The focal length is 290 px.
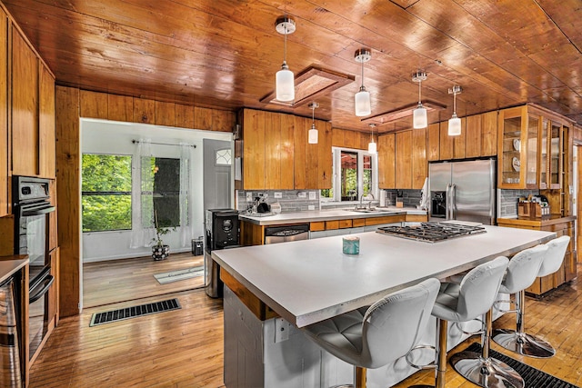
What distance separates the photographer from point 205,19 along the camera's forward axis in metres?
1.80

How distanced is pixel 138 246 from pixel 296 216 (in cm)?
328

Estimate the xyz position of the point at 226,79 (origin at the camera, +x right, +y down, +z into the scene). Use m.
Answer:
(-0.62, -1.10, 2.81)

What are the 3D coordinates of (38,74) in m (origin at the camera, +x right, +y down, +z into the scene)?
(-1.97, -0.93, 2.27)

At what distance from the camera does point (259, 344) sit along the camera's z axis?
137cm

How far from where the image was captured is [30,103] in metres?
2.12

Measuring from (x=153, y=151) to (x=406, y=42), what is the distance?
4.79m

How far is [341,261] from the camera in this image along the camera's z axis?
1.65 meters

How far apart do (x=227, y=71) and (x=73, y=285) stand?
2654mm

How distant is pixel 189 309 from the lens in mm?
3145

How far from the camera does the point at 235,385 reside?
65.5 inches

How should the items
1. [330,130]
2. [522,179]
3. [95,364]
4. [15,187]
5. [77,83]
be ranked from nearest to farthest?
[15,187] → [95,364] → [77,83] → [522,179] → [330,130]

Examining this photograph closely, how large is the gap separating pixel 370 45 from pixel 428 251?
150 centimetres

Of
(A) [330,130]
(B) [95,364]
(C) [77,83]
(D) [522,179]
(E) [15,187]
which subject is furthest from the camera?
(A) [330,130]

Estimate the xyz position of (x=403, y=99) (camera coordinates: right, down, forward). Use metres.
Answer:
(1.32, -1.11, 3.42)

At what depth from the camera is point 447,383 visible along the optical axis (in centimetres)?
197

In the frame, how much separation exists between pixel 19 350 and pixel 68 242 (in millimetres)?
1405

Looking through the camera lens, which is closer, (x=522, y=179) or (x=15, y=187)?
(x=15, y=187)

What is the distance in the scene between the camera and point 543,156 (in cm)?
385

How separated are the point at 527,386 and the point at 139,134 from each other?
19.5 ft

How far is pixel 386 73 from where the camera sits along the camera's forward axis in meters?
2.63

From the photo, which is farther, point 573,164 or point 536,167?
point 573,164

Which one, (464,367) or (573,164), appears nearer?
(464,367)
